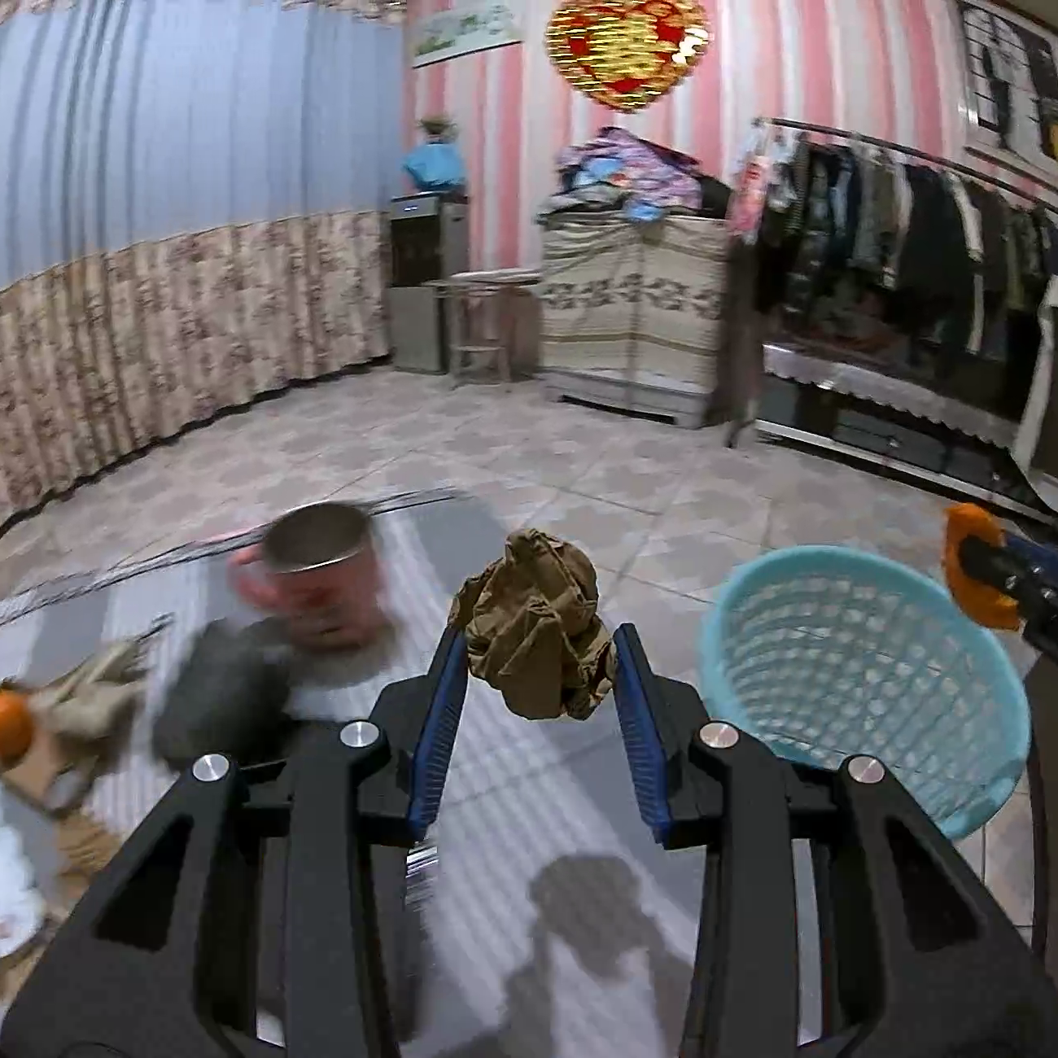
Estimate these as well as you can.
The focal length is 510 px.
narrower than 7 centimetres, the crumpled brown paper ball? (Use absent if it's out of view.)
yes
Do you see a grey striped tablecloth anywhere?
yes
Locate a pink mug with one point. (Use absent if it's out of view.)
(317, 570)
Where in the image do you see a light-blue plastic basket, and how far from the camera (in centimetres)? (Use absent if it's out of view.)
(863, 675), 36.0 centimetres
